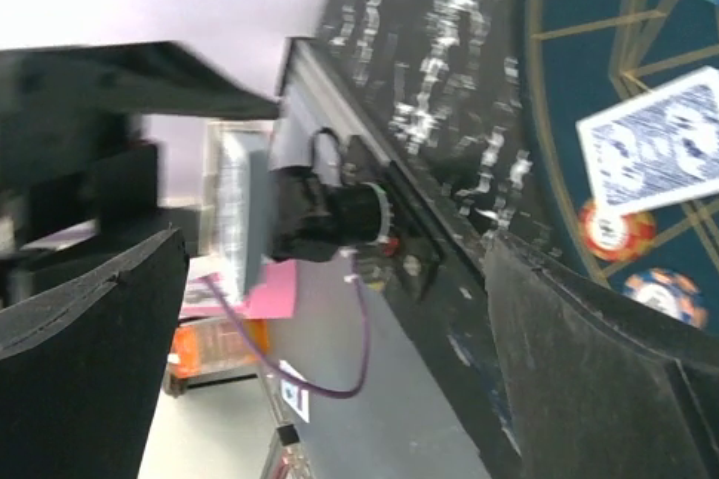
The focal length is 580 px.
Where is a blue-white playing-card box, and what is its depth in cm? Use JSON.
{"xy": [666, 147], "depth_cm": 32.7}
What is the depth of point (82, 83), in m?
0.250
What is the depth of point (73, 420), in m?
0.086
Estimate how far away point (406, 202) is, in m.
0.579
